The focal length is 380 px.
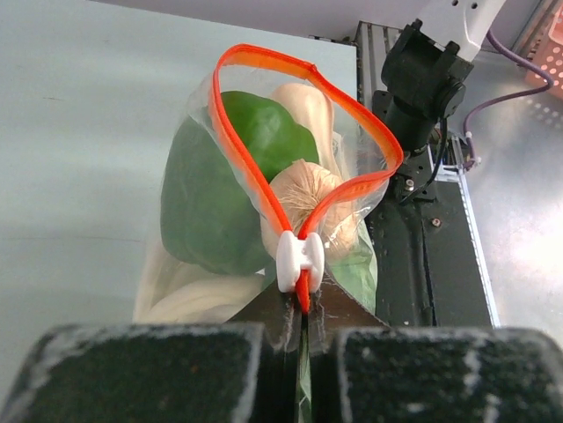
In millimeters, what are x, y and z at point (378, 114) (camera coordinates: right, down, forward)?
(136, -135, 516)

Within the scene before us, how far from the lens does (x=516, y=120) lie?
21.86 inches

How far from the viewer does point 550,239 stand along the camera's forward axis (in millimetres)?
425

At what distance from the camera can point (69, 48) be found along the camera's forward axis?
56.0 cm

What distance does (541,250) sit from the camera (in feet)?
1.362

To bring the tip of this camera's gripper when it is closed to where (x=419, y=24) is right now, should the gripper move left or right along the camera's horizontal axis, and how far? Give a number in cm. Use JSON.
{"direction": "right", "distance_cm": 13.1}

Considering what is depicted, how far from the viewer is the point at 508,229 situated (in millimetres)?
428

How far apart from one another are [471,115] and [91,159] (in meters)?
0.492

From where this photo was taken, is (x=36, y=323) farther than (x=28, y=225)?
No

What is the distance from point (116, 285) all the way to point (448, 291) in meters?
0.321

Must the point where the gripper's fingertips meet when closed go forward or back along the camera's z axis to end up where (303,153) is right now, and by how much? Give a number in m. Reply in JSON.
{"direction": "forward", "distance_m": 0.052}

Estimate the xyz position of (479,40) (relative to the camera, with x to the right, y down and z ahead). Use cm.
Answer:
(19.7, -16.9, 35.7)

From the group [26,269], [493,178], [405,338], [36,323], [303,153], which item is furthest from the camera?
[493,178]

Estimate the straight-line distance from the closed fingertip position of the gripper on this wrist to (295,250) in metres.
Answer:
0.049

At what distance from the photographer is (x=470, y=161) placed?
0.486 meters

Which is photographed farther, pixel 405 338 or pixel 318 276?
pixel 318 276

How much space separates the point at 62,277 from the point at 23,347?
0.063 metres

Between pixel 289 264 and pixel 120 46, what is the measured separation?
0.589 m

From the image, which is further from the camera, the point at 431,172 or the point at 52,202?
the point at 431,172

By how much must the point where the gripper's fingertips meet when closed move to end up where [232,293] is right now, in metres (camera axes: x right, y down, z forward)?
(-0.031, 0.016, 0.016)

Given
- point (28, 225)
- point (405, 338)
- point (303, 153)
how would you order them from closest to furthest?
point (405, 338) < point (303, 153) < point (28, 225)

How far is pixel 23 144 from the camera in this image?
1.459 feet

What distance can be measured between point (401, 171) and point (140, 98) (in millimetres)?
349

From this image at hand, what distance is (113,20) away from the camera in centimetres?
61.1

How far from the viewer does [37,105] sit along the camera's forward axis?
0.484 m

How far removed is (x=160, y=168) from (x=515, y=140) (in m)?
0.490

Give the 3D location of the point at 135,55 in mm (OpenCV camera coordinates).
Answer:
(-211, -225, 564)
